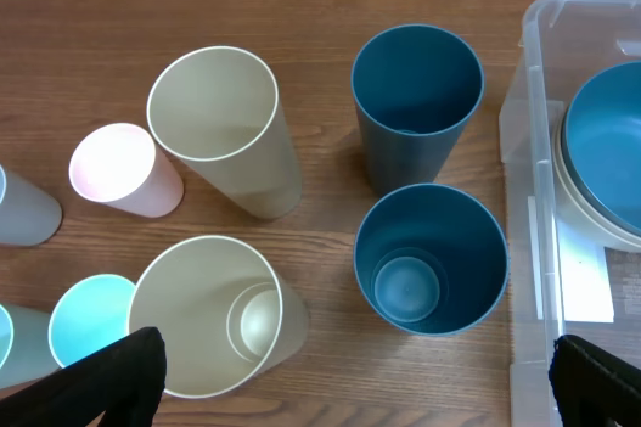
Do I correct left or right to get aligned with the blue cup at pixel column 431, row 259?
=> right
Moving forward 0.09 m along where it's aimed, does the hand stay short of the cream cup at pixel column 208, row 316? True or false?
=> True.
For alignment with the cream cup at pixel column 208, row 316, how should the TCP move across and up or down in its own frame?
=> 0.128 m left, then 0.153 m down.
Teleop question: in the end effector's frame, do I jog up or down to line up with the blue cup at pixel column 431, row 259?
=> Down.
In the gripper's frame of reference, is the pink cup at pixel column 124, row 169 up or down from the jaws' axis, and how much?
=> 0.056 m down.
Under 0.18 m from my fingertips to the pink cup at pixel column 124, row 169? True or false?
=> False.
